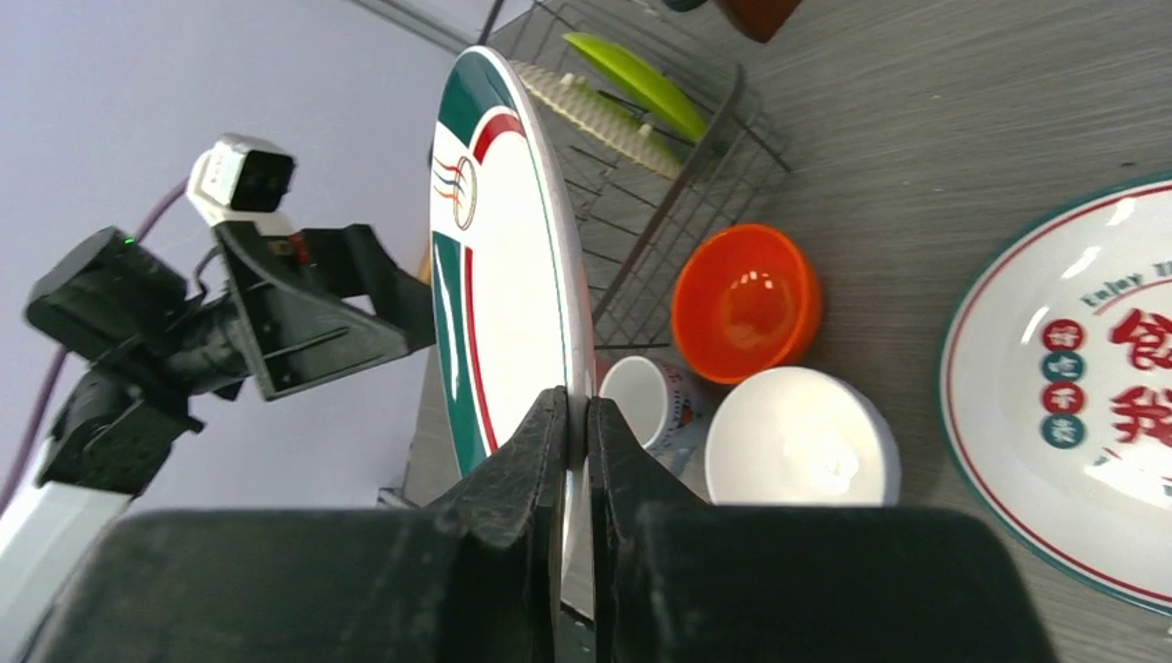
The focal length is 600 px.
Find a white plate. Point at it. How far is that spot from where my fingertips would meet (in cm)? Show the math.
Where the fingertips would meet: pixel (577, 401), depth ≈ 14.9 cm
White plate: pixel (1056, 359), depth ≈ 31.1 cm
Forward = object depth - fingertip depth = 31.1 - 14.9 = 16.2 cm
Right of the fingertips ≈ 24.9 cm
Down from the fingertips ≈ -0.3 cm
Straight-line distance = √(forward² + right² + down²) = √(16.2² + 24.9² + (-0.3)²) = 29.7 cm
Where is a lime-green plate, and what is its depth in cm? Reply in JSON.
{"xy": [621, 65], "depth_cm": 42.9}
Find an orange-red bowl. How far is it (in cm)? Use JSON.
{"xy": [747, 300], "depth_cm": 44.0}
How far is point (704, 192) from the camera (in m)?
0.51
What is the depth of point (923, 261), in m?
0.38
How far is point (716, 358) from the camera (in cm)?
43.2
